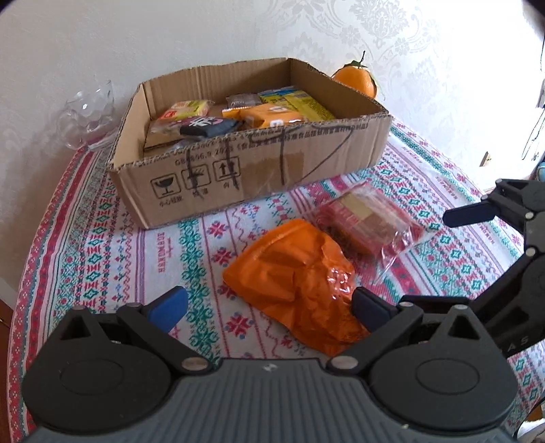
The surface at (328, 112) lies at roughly 11.7 inches from the camera.
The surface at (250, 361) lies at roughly 2.4 inches from the camera.
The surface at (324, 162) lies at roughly 8.7 inches from the camera.
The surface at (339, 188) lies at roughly 9.7 inches from the camera.
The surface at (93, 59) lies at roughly 10.7 inches from the camera.
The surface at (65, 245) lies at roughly 7.7 inches from the camera.
